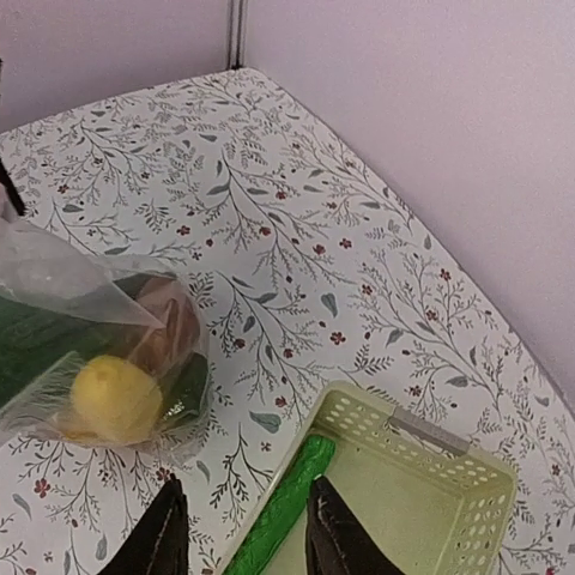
In image terms, is the needed movement of the yellow fruit at column 116, row 398 to the left or to the right to align it with the gripper?
right

In image terms, is the needed movement of the green leaf at column 268, row 422 to the left or to the right to align it with the gripper?
left

